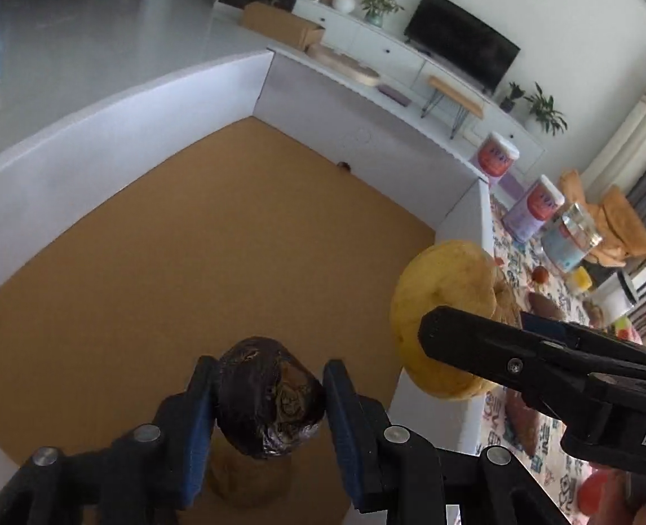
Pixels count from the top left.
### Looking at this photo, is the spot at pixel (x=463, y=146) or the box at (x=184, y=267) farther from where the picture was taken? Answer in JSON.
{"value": "spot at pixel (x=463, y=146)"}

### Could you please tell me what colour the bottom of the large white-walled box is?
Brown.

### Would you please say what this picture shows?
Black gripper jaws hold a dark, shiny, roundish object above a large box, while another gripper at the right is beside a yellowish, rounded object.

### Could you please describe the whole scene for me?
In the foreground, black grippers are working with a dark roundish object and a yellowish one over a large box with white walls and a brown base. To the right is a patterned surface crowded with containers and other items. In the background there is a room with a pale floor, a white cabinet, a television and some potted plants.

